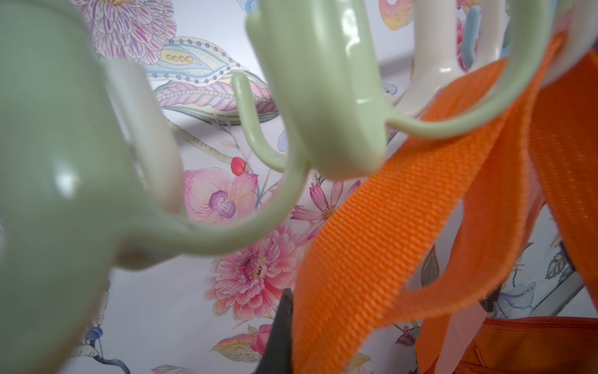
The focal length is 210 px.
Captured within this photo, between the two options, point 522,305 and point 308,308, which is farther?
point 522,305

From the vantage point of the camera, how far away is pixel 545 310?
435 millimetres

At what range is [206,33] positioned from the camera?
218 millimetres

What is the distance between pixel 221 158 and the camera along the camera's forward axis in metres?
0.232

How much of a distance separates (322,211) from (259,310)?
138mm

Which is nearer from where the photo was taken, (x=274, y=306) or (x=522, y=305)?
(x=274, y=306)

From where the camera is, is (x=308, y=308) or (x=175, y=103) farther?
(x=175, y=103)

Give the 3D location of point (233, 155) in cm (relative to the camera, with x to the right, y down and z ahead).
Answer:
(-7.0, -2.8, 23.6)

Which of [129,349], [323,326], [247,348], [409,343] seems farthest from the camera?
[409,343]

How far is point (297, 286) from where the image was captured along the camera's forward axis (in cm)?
7.6

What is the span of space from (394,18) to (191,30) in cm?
26.4

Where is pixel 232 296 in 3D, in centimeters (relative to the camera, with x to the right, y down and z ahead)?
(-7.4, 12.4, 24.3)

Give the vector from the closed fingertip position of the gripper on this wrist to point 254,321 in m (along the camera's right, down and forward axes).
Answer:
(-0.051, 0.107, 0.159)

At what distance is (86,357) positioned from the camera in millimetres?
201

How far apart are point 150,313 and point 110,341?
40 millimetres

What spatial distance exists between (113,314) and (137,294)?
26 mm

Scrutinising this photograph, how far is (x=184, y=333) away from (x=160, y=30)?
0.294 m

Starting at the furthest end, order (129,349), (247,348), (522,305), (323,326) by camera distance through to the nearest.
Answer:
(522,305) > (247,348) > (129,349) > (323,326)

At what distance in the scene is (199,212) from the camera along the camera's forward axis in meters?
0.228

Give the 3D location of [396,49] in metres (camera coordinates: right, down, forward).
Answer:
(0.141, -0.175, 0.296)

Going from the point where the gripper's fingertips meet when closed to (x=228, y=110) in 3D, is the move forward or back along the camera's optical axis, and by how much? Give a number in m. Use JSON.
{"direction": "forward", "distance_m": 0.136}

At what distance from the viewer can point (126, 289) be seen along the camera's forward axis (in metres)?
0.209

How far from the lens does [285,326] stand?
7.1 cm

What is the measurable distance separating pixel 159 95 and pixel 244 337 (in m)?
0.269

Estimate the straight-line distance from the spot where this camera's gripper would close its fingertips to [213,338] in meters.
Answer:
0.208

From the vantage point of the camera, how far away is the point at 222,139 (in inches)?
9.09

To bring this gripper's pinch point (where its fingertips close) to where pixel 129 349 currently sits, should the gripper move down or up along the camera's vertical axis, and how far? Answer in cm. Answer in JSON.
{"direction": "down", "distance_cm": 10.8}
